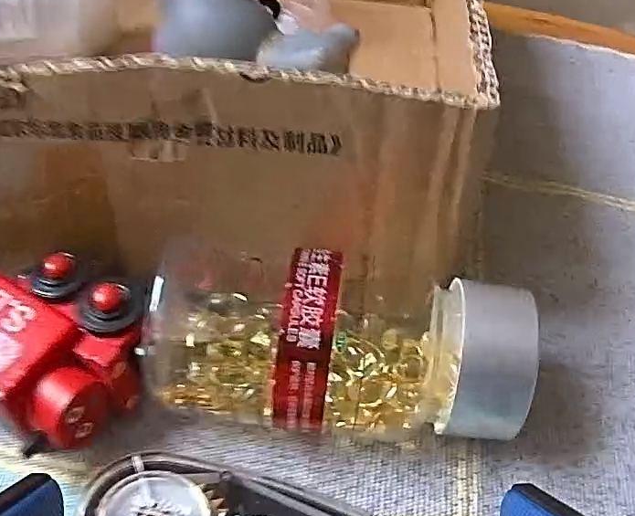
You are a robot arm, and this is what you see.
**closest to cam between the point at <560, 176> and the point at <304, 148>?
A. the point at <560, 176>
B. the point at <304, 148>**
B. the point at <304, 148>

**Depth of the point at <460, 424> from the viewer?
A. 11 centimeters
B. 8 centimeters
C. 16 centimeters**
C. 16 centimeters

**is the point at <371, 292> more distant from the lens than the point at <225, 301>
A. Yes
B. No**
A. Yes

